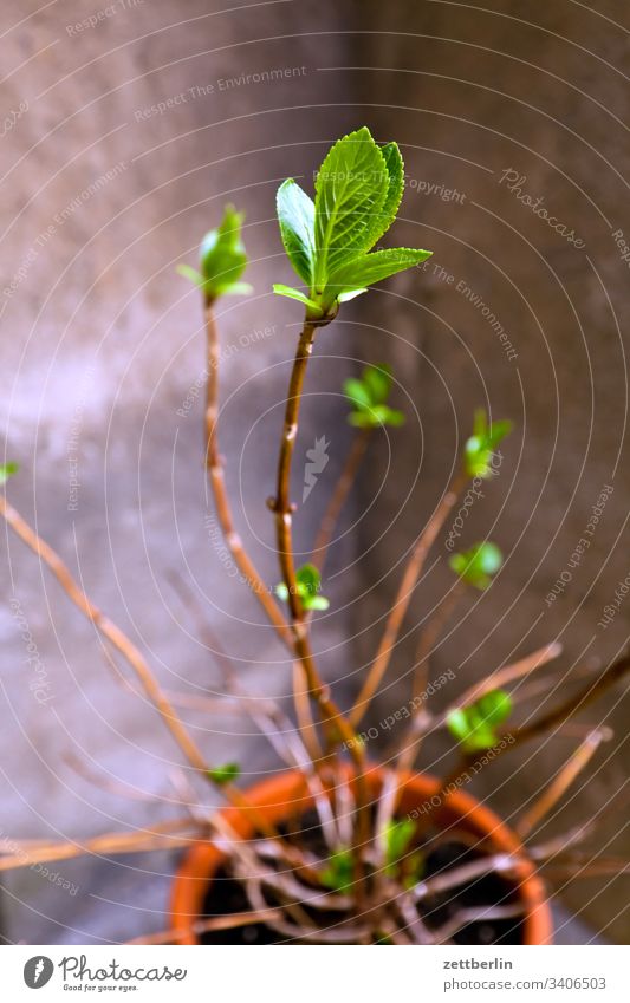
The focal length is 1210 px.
1. Work out how far the plant stem at pixel (296, 607) is from the camera's viewpoint. Give it in centimeters. No need to be exact.
57 centimeters
2. depth of the terracotta flower pot
Give it in centimeters. No need to be exact.
83 centimeters
3. How far back from the lens is the bare twig at pixel (223, 495) (centimeters)? No need to be exact.
68 centimeters
4. In this photo, does the green leaf at pixel (348, 202) lie less than 70 centimeters from the point the shot was taken from? Reply YES or NO.
YES
5. How far off is the plant stem at pixel (296, 607) from the terracotta flower pot at pixel (299, 800) (centimeters)? No need to be exact.
30 centimeters
